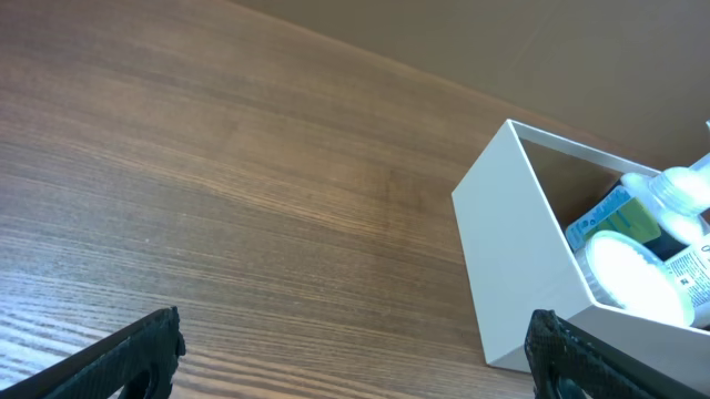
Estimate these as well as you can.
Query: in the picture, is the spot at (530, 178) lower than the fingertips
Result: No
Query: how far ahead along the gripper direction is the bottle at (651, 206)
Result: Approx. 20.7 cm
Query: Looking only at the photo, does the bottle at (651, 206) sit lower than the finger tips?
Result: No
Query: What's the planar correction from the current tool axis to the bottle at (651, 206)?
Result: Right 25.8 cm, then down 6.9 cm
